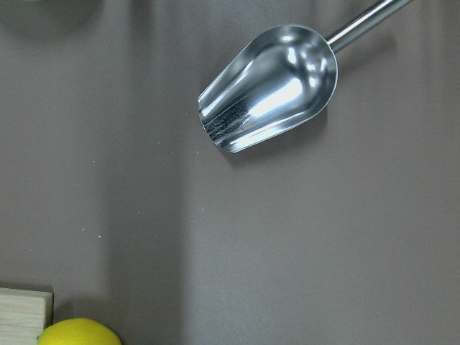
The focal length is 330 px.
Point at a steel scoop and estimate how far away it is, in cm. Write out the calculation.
Pixel: (269, 87)
Endpoints: (270, 29), (333, 92)
Size in the image = √((333 - 270)² + (92 - 29)²) = 89 px
True size ≈ 8.9 cm
Distance from the camera = focal length · true size / size in the image = 330 · 8.9 / 89 = 33.0 cm
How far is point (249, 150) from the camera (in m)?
0.37
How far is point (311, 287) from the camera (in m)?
0.37
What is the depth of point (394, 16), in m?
0.36
